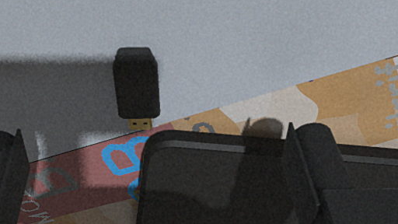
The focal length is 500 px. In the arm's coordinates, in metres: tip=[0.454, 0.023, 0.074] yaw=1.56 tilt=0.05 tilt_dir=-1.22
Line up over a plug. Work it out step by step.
Plug: at (137, 86)
Where the gripper would land: (157, 91)
Error right in the image ≈ -0.006 m
Error up in the image ≈ 0.002 m
Image right, in the arm's axes = (cos(yaw), sin(yaw)) = (cos(1.56), sin(1.56)) = (0.011, 1.000)
Image up, in the arm's axes = (-sin(yaw), cos(yaw)) = (-1.000, 0.011)
Move = error right · image right + error up · image up = -0.006 · (0.011, 1.000) + 0.002 · (-1.000, 0.011) = (-0.002, -0.006) m
Target = tip + move = (0.454, 0.023) + (-0.002, -0.006) = (0.452, 0.017) m
Distance to move = √((-0.002)² + (-0.006)²) = 0.006 m
Lined up before moving (within 0.02 m)? 0.006 < 0.02, so yes
